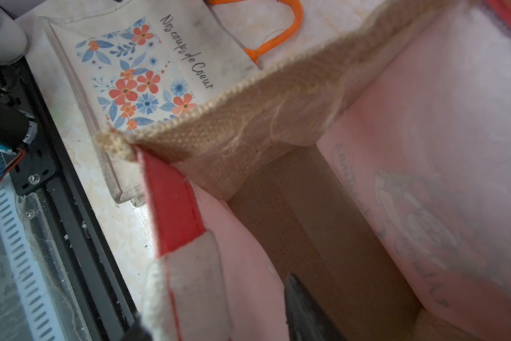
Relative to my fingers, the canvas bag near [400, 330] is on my right.
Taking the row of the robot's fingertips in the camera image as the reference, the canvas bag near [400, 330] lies below it.
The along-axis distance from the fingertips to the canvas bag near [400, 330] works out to 7.9 centimetres.
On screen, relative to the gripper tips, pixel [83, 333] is lower.
